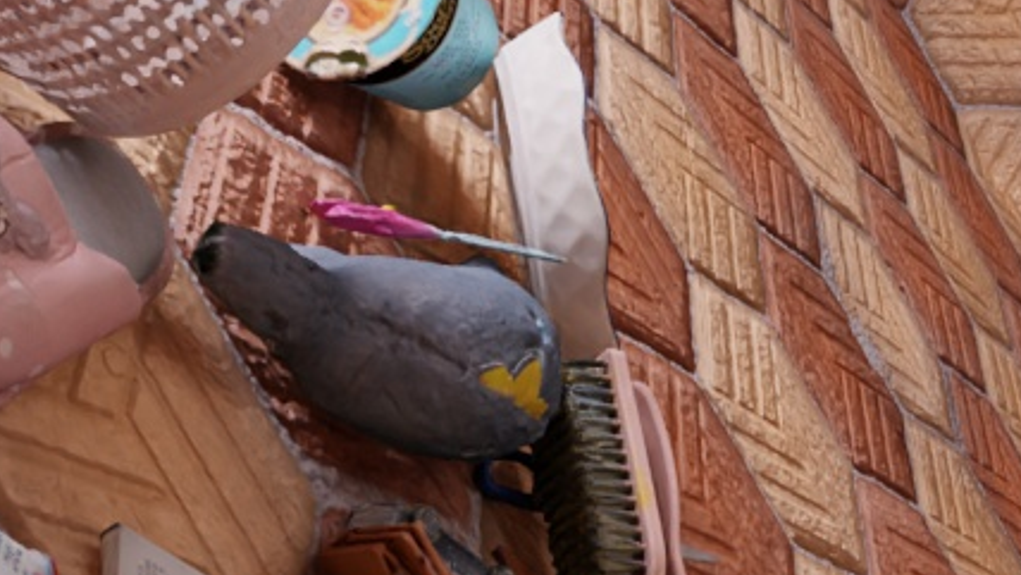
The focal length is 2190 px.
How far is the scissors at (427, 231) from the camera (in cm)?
109.0
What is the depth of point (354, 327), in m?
1.00
